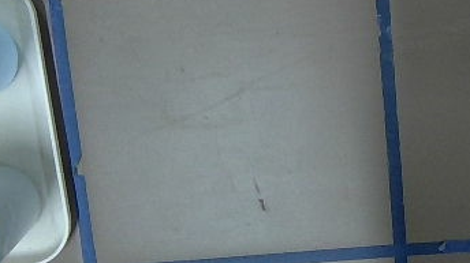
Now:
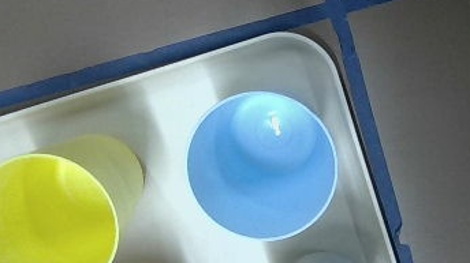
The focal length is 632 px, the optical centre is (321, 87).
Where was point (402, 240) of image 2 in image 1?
[79, 171]
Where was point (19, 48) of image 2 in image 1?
out of view
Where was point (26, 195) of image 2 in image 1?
out of view
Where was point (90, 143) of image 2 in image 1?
out of view
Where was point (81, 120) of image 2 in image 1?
out of view
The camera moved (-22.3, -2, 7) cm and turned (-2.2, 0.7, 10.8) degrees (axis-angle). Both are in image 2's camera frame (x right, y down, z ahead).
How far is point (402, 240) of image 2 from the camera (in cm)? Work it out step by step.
Same point in image 1: (79, 171)
Lens distortion: small
Corrected for the turn = (79, 171) rotated by (2.2, -0.7, -10.8) degrees = (89, 191)
Shift in x = 89 − 402 = -313 px
Pixels from centre = 89 − 321 = -232 px
Depth = (focal length × move right − pixels from centre × move ahead) / shift = (632 × (-22.3) − (-232) × 7) / (-313) = (-14093.6 − (-1624)) / (-313) = -12469.6 / (-313) = 39.8 cm
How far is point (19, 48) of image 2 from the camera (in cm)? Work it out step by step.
Same point in image 1: out of view, so can't triangulate
Depth by eye ≈ 37.5 cm
